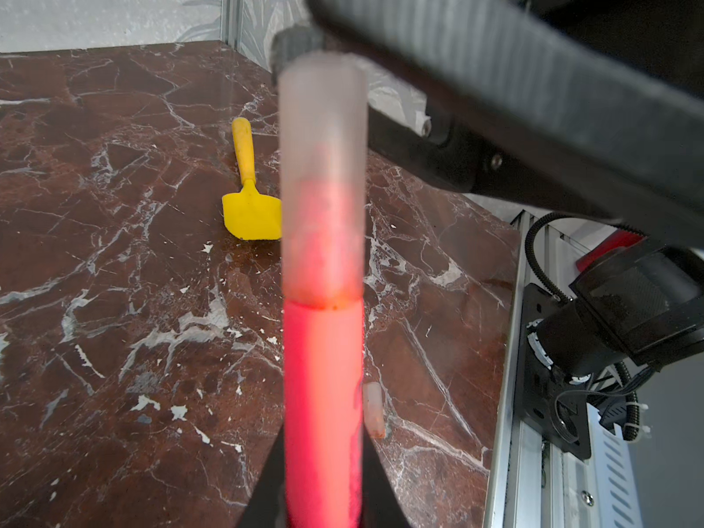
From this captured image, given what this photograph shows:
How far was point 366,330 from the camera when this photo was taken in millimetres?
292

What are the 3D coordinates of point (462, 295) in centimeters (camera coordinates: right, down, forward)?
(13.4, 3.7, 37.9)

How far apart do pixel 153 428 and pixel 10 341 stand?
0.367 ft

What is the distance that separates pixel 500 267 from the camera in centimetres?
45.0

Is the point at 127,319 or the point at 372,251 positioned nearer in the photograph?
the point at 127,319

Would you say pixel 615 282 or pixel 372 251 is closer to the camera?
pixel 615 282

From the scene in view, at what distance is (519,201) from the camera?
99mm

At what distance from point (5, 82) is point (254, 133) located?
0.290 m

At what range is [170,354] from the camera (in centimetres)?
21.1

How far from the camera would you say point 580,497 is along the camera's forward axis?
0.875 feet

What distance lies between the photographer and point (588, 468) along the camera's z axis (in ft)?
0.945

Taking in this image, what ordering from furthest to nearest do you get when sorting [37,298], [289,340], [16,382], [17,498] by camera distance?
1. [37,298]
2. [16,382]
3. [17,498]
4. [289,340]

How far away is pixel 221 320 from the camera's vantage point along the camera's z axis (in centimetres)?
24.2

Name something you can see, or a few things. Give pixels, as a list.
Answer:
- red-pink pen (323, 388)
- cap (323, 183)

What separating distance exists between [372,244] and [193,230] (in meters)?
0.206

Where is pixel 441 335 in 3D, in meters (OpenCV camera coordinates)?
(0.093, 0.071, 0.325)

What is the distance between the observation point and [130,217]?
0.880 feet

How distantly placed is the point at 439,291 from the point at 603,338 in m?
0.149
